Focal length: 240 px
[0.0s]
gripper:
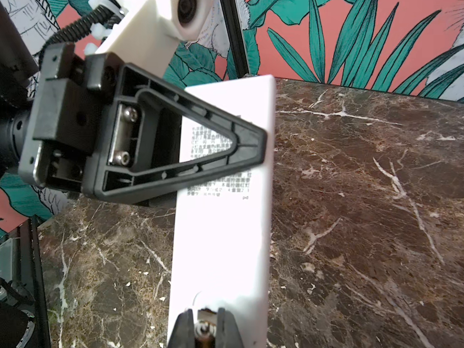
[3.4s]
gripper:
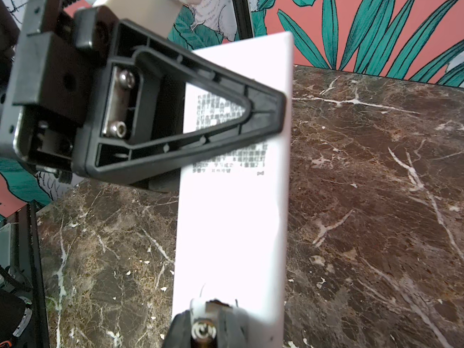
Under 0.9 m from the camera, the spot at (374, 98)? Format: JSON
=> {"estimate": true}
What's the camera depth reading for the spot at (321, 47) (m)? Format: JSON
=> {"estimate_m": 0.623}
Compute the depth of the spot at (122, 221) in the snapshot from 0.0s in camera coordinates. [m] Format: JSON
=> {"estimate_m": 0.454}
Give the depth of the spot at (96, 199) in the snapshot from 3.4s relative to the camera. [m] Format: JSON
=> {"estimate_m": 0.481}
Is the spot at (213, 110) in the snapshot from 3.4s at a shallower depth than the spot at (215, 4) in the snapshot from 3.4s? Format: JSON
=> {"estimate": true}
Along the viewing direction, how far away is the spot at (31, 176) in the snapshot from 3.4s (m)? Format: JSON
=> {"estimate_m": 0.523}
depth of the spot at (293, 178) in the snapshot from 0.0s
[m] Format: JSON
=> {"estimate_m": 0.421}
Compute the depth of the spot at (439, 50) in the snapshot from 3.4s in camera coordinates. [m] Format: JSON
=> {"estimate_m": 0.474}
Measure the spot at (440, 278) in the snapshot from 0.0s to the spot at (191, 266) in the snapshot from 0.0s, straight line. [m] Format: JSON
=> {"estimate_m": 0.289}
